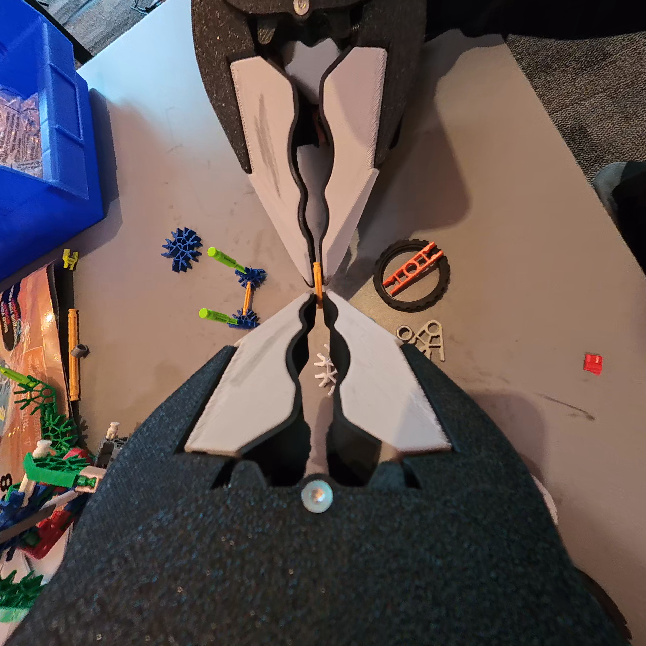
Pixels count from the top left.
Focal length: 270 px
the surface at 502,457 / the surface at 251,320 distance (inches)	7
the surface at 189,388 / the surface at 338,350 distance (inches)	2
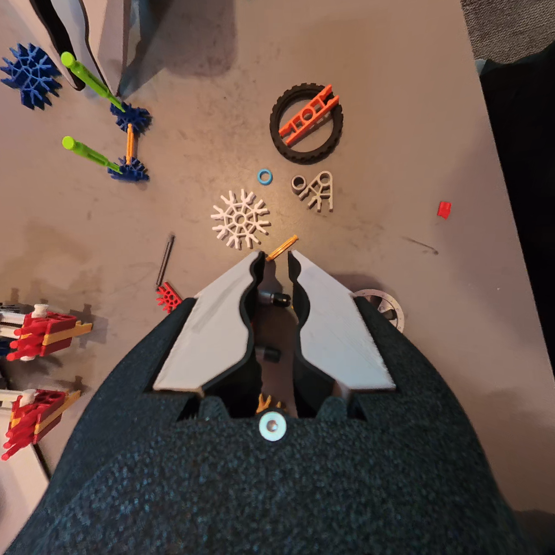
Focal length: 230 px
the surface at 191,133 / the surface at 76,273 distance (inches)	5
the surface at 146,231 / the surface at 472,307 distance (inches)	9
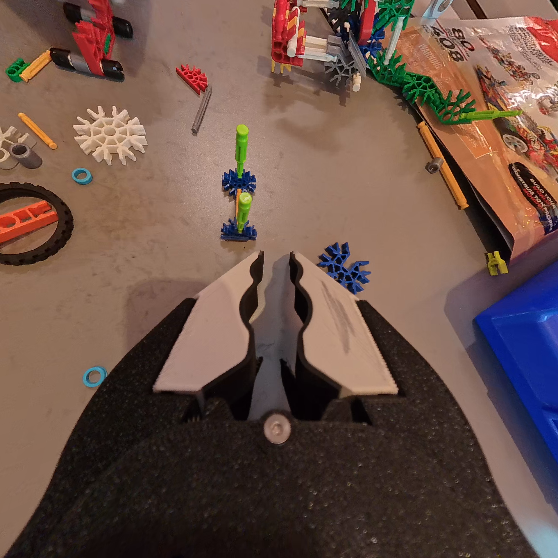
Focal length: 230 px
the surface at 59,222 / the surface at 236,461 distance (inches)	6
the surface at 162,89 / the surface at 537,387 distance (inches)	12
